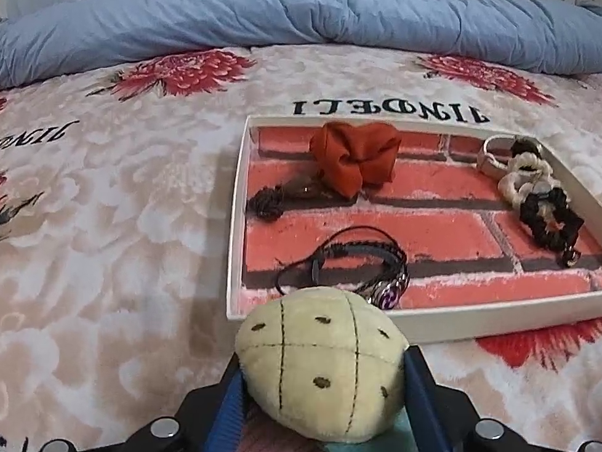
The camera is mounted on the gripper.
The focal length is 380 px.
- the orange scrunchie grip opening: 65 millimetres
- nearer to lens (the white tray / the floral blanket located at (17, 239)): the white tray
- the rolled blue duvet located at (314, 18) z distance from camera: 663 millimetres
